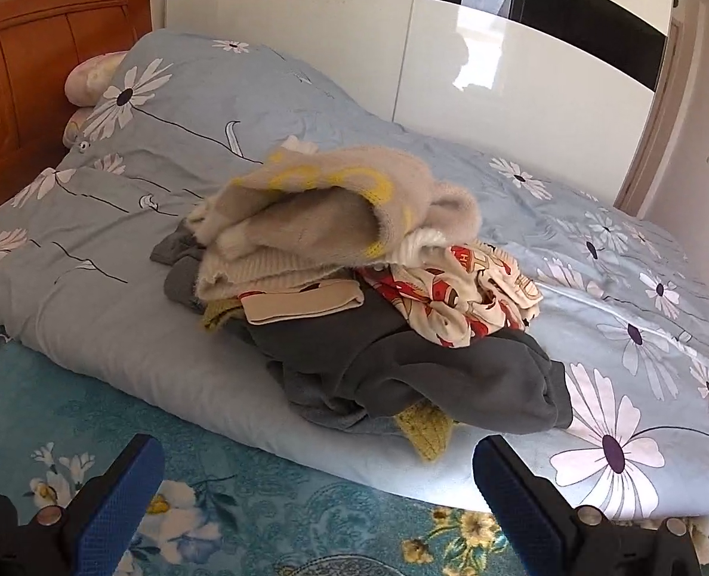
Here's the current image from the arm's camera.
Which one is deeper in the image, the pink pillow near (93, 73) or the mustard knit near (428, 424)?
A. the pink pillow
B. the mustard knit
A

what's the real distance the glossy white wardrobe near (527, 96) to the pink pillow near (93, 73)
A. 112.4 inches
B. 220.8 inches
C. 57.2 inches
C

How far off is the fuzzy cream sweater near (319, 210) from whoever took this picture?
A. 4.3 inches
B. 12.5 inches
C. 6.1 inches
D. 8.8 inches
B

